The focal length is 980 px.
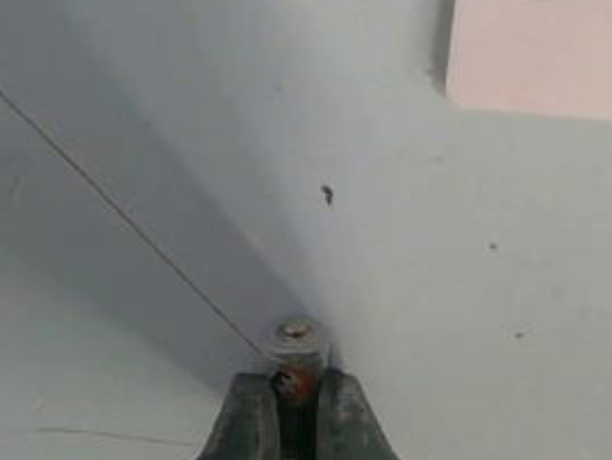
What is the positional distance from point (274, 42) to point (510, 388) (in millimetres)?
64

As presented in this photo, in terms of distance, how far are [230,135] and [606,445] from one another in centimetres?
7.7

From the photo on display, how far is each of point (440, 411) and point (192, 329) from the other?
40 millimetres

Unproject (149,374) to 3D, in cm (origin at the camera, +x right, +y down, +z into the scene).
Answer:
(-2.4, 2.2, 14.8)

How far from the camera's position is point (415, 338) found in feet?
0.477

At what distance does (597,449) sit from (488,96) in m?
0.063

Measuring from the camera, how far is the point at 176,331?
14.5 centimetres

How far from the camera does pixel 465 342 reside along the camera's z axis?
146 mm

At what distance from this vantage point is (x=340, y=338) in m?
0.145

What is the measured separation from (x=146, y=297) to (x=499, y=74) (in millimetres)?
59

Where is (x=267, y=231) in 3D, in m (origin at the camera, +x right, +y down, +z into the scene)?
(-0.005, 0.000, 0.138)

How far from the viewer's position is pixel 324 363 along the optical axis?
0.145 meters

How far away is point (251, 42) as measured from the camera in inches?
5.00

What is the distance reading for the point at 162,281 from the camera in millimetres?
141

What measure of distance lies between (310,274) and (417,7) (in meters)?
0.040

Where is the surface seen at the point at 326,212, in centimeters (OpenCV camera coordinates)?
(0.3, -0.2, 13.7)

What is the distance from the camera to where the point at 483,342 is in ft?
0.477

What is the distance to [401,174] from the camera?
0.134 meters
